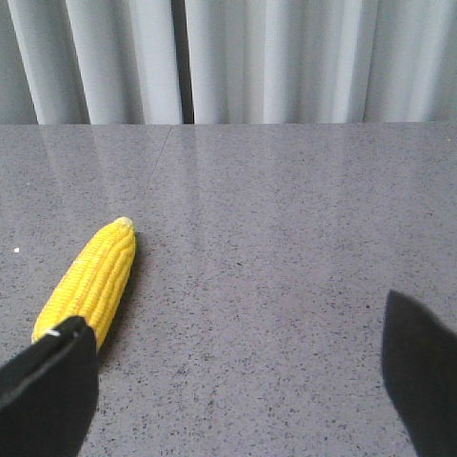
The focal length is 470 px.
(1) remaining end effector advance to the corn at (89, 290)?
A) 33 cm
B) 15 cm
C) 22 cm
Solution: C
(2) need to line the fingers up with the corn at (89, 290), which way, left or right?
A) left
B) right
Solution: A
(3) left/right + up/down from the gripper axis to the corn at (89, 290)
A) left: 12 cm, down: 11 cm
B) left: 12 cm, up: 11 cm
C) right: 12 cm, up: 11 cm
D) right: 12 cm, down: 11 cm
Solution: A
